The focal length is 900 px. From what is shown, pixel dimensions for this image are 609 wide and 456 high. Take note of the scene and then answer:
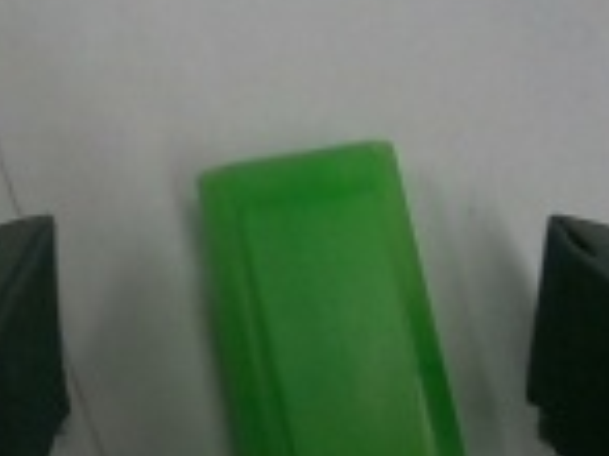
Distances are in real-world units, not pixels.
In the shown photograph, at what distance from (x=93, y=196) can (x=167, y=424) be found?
0.030m

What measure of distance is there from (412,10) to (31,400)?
0.235 feet

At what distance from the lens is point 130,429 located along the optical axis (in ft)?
0.347

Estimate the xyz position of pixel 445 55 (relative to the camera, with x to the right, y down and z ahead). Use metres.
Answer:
(0.018, -0.022, 0.119)

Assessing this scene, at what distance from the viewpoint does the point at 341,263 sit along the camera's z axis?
97 mm

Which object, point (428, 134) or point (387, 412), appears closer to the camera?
point (387, 412)

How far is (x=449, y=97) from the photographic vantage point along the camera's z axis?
11.8 cm

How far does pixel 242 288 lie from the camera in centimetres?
9.7

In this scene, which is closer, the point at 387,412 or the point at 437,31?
the point at 387,412

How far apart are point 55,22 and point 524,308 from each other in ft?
0.228

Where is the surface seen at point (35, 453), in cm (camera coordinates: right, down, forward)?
(-2.5, 2.1, 8.0)

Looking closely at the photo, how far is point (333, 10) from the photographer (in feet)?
0.390

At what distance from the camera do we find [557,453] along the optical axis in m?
0.107

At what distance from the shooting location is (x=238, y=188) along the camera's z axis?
0.323ft

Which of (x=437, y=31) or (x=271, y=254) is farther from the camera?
(x=437, y=31)

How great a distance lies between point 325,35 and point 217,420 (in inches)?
2.01

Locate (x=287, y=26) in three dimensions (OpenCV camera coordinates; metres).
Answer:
(-0.002, -0.026, 0.118)

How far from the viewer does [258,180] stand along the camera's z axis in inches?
3.89

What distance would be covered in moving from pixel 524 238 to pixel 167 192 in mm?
44

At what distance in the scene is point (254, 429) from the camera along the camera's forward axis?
3.76 inches
